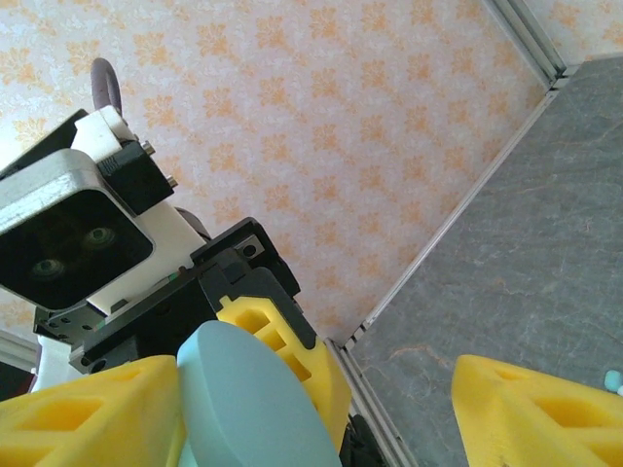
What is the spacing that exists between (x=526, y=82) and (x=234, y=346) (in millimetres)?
888

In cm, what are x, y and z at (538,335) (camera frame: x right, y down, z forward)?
(28.7, 13.5, 48.5)

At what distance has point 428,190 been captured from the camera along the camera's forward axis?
0.796 meters

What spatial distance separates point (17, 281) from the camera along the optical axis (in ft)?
0.381

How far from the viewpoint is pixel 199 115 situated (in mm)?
633

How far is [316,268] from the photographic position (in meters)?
0.781

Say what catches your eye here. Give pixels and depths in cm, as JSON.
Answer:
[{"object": "raised lid", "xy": [244, 403], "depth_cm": 8.7}]

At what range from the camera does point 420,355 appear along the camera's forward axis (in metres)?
0.615

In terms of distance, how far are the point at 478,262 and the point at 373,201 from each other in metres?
0.235

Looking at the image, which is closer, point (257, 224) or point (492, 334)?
point (257, 224)

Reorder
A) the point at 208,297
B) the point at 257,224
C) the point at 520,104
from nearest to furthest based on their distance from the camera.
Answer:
the point at 208,297 < the point at 257,224 < the point at 520,104

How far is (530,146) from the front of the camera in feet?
2.246

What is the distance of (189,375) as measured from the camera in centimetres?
8.9

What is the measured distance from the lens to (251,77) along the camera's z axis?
637mm

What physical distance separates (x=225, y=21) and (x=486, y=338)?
2.050 feet

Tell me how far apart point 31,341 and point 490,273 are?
794 millimetres

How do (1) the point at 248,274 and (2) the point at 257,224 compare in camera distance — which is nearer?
(1) the point at 248,274

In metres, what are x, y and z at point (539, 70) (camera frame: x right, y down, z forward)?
(0.458, -0.326, 0.769)
